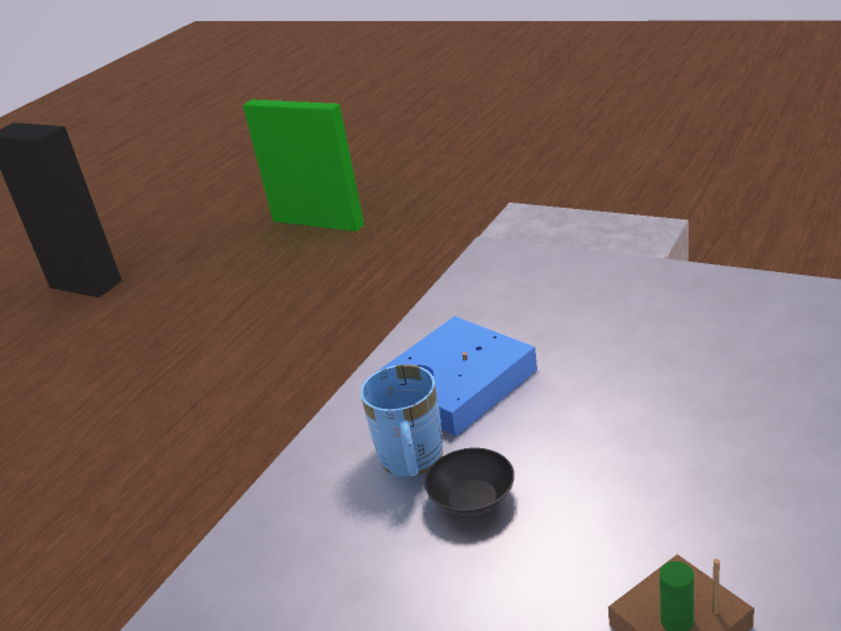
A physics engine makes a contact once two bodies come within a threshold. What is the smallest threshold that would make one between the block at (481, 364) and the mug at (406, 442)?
1.3cm.
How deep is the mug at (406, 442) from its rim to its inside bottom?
8.7cm.
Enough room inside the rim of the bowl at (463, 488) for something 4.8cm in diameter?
Yes.
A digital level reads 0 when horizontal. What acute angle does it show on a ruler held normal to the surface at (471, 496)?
90°.
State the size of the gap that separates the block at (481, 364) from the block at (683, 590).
28.7cm.
